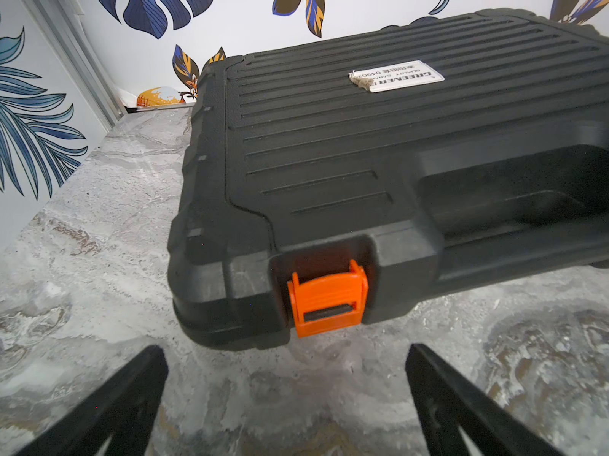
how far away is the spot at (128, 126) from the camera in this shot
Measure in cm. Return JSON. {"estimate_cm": 35.1}
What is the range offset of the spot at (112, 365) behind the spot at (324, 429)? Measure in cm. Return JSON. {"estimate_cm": 2.1}
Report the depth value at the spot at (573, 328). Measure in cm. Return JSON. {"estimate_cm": 16.0}
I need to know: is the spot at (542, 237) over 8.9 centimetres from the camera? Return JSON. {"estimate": true}
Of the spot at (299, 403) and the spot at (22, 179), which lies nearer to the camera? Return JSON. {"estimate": "spot at (299, 403)"}
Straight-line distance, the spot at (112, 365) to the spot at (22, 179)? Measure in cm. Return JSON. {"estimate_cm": 27.9}
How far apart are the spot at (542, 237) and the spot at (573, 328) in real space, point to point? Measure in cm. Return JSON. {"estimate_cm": 6.4}
